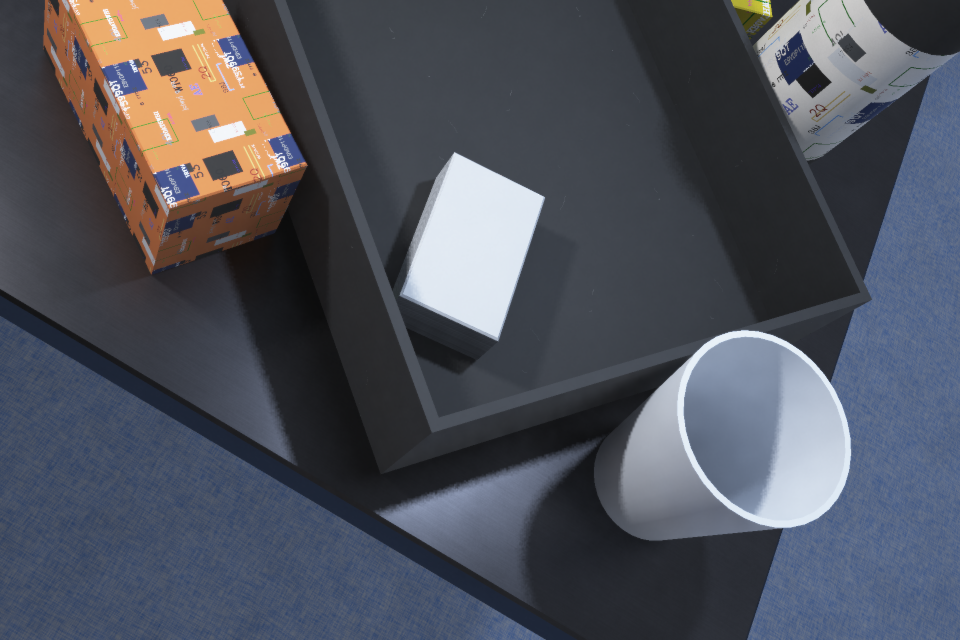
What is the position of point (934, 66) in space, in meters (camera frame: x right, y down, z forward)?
(0.231, -0.129, 0.566)

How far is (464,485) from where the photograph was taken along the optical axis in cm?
54.3

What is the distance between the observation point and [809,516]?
481mm

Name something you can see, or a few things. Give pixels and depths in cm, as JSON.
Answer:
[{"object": "box", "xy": [175, 122], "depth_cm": 47.5}]

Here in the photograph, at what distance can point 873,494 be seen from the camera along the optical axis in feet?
5.179

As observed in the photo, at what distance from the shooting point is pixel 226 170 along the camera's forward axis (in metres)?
0.475

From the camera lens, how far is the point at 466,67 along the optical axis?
2.068 feet

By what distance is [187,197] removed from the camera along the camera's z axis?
18.29 inches

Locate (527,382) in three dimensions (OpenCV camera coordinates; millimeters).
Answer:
(24, 32, 573)

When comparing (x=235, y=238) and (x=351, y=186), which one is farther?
(x=235, y=238)

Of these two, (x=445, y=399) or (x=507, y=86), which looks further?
(x=507, y=86)

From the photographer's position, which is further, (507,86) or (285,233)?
(507,86)

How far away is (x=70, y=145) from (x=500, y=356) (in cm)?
23.3

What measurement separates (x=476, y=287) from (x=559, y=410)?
2.86 inches

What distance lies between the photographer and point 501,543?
1.771ft

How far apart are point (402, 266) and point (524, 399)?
0.383 ft

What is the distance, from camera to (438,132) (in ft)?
1.993

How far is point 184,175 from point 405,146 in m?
0.157
